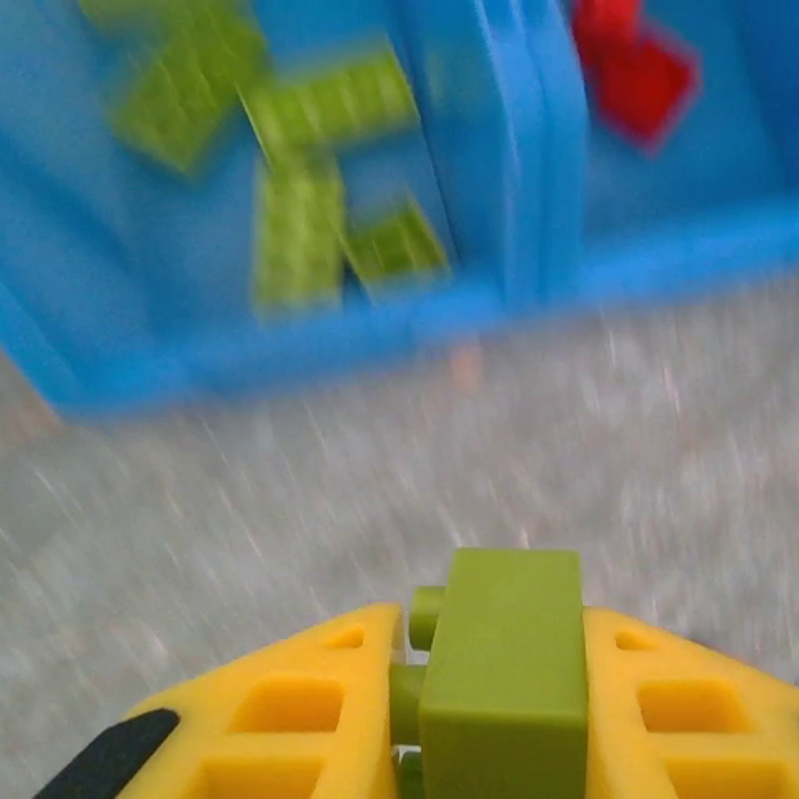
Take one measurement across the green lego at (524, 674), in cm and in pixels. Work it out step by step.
Actual size ≈ 1.7 cm
Edges: (426, 674), (585, 674)
Size in the image = 585 − 426 = 159 px
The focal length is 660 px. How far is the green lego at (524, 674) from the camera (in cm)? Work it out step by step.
Depth = focal length × actual size ÷ size in the image = 660 × 1.7 ÷ 159 = 7.1 cm
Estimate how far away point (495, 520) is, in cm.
25.8
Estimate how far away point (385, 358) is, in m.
0.26
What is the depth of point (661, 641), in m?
0.08
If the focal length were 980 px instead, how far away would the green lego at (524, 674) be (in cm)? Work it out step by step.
Depth = focal length × actual size ÷ size in the image = 980 × 1.7 ÷ 159 = 10.5 cm
